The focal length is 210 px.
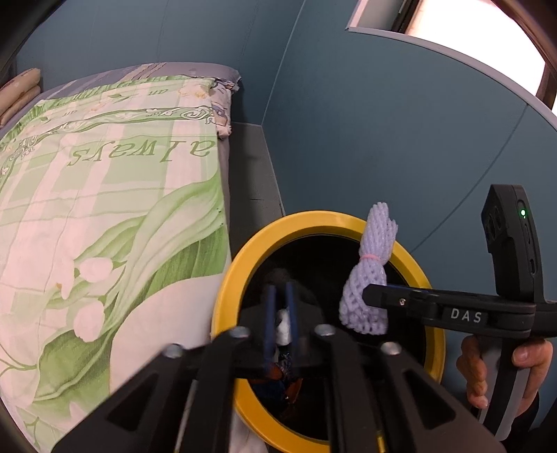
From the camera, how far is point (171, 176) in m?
0.31

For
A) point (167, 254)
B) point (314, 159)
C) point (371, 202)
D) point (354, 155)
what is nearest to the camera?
point (167, 254)

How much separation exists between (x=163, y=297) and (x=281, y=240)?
142 millimetres

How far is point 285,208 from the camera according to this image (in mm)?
1008

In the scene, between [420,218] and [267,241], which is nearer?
[267,241]

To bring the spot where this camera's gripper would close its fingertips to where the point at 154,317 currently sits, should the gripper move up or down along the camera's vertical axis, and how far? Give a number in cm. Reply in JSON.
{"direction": "down", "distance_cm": 4.9}

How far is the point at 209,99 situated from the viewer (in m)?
0.52

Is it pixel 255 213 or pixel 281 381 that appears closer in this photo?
pixel 281 381

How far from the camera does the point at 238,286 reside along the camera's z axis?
0.550 ft

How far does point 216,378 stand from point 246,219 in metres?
0.89

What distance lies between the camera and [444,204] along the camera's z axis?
288 mm

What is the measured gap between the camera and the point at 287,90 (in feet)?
3.37

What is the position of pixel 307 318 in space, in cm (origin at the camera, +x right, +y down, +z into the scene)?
(1.4, 3.8, 9.4)

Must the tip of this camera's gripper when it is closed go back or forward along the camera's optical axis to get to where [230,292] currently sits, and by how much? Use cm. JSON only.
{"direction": "forward", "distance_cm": 3.1}

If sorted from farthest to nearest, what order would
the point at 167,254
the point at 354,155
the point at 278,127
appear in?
the point at 278,127 → the point at 354,155 → the point at 167,254

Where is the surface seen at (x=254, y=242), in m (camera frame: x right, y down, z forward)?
(-0.022, 0.005, 0.194)

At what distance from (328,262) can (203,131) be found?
1.237 ft

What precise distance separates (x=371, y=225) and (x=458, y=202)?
0.21 meters

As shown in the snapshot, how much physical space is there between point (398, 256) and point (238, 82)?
60.89 inches

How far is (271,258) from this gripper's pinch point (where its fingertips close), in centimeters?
8.7

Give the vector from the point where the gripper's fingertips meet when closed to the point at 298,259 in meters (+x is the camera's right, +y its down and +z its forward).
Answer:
(0.024, -0.008, 0.124)

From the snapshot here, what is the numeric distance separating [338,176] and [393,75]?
0.34 meters

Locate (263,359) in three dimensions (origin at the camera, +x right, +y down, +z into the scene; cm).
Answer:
(-0.6, 4.7, 7.3)

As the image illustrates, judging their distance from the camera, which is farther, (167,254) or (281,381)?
(281,381)

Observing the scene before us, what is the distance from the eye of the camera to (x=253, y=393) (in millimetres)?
121

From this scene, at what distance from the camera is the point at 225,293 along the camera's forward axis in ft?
0.52

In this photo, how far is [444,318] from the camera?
3.77 inches
